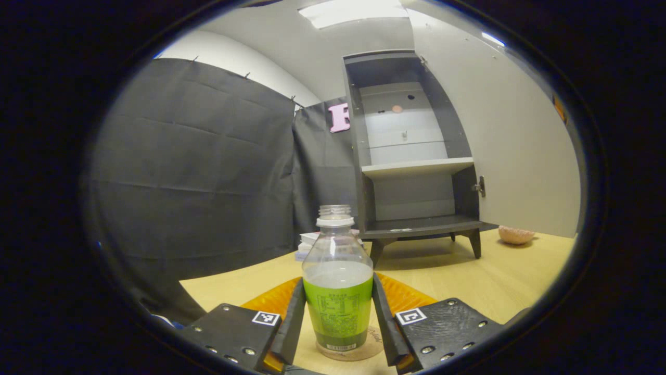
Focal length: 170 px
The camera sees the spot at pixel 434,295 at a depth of 0.247m.
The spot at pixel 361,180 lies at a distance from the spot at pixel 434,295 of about 0.401m.
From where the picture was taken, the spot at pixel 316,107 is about 1.422m away.
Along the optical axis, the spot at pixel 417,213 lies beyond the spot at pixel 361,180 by 0.185m.
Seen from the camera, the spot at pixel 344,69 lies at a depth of 0.521m.
